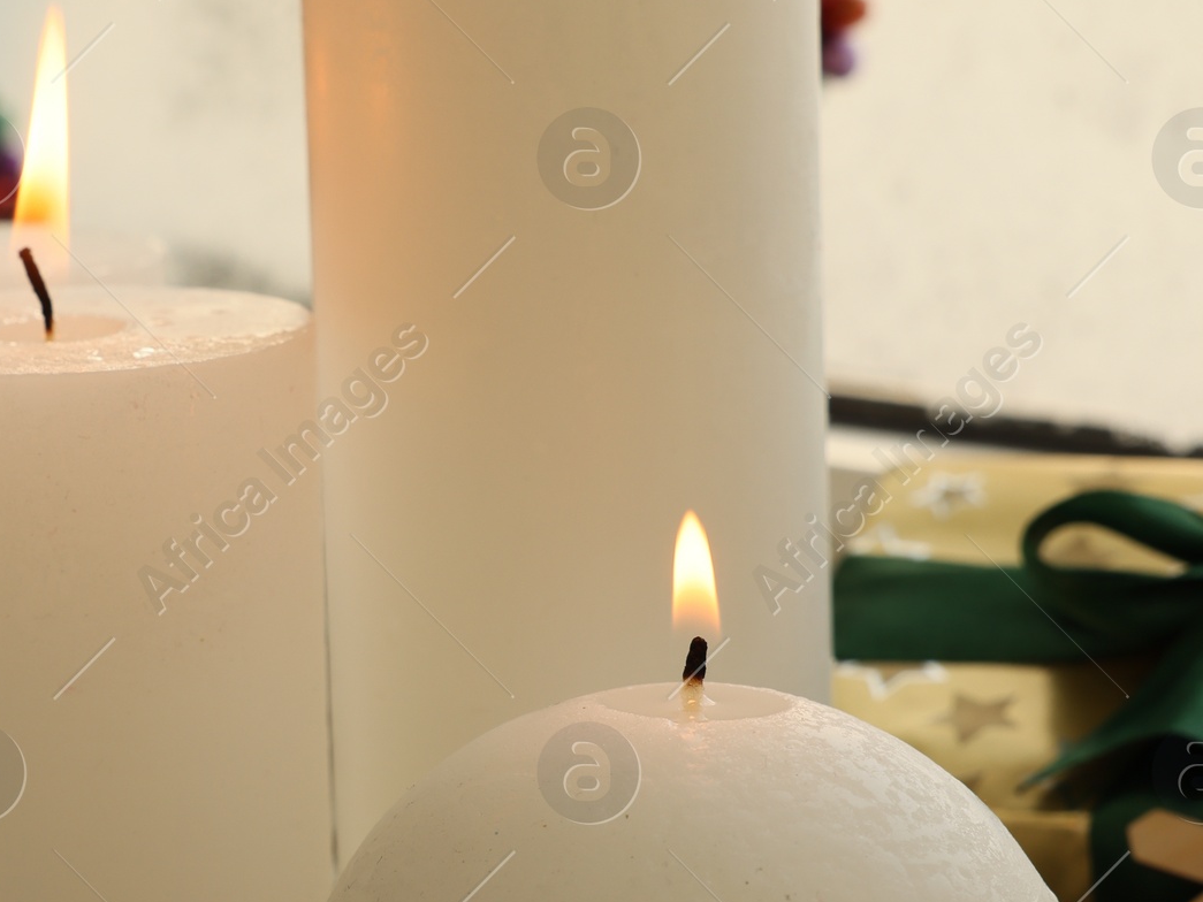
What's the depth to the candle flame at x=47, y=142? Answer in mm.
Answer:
573mm
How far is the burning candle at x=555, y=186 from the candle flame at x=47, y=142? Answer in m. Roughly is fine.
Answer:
0.07m
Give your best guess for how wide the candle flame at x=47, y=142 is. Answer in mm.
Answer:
6mm
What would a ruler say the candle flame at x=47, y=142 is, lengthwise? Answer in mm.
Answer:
31mm
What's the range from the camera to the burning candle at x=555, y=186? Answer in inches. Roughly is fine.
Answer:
22in
